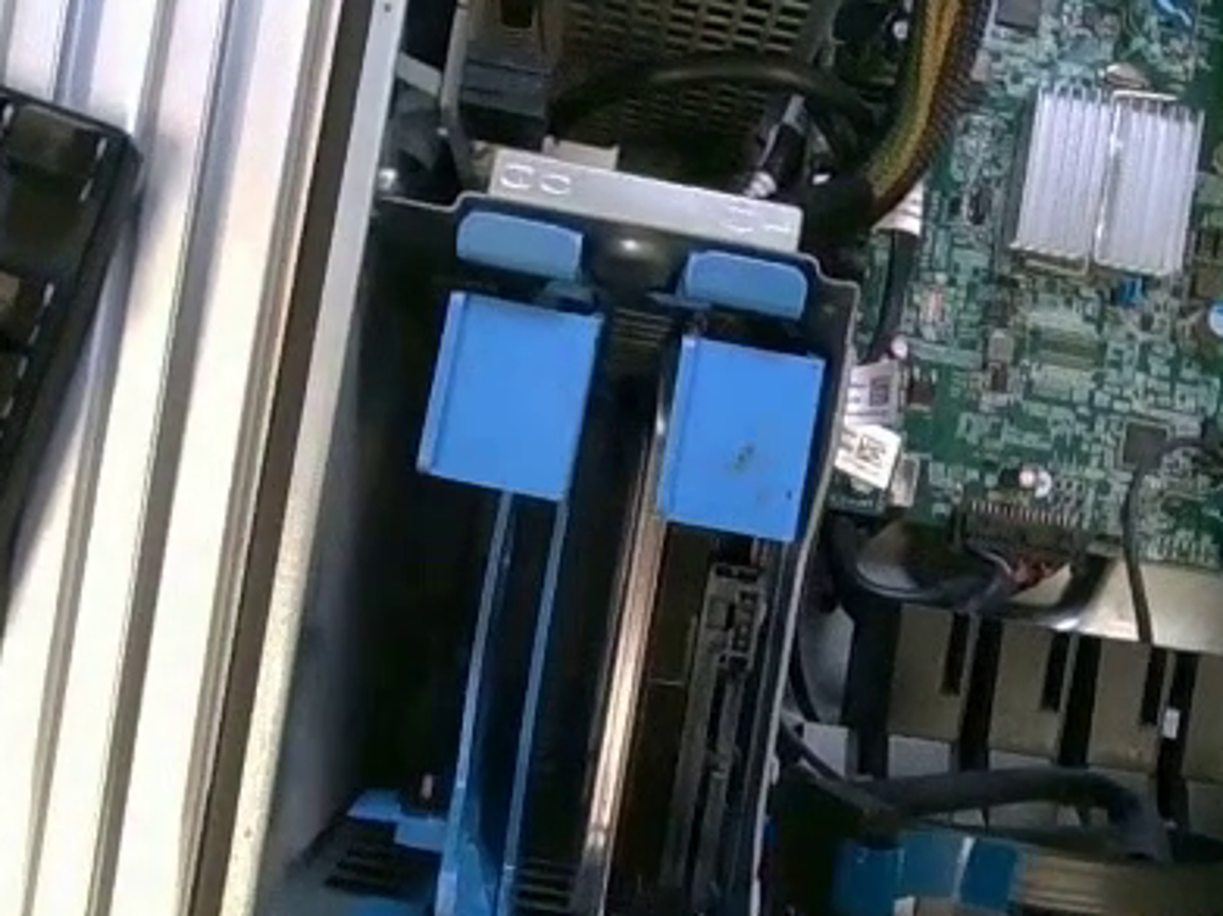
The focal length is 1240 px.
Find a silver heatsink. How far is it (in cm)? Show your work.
Location: (1111, 161)
Opposite edges: (1098, 264), (1120, 94)
Apparent size = √((1120 − 1098)² + (264 − 94)²) = 171 px
Physical size ≈ 4.5 cm
Distance from the camera = focal length × physical size / apparent size = 1240 × 4.5 / 171 = 32.6 cm
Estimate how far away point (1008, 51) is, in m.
0.318
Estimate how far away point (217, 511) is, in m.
0.328
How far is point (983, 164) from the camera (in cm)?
31.8
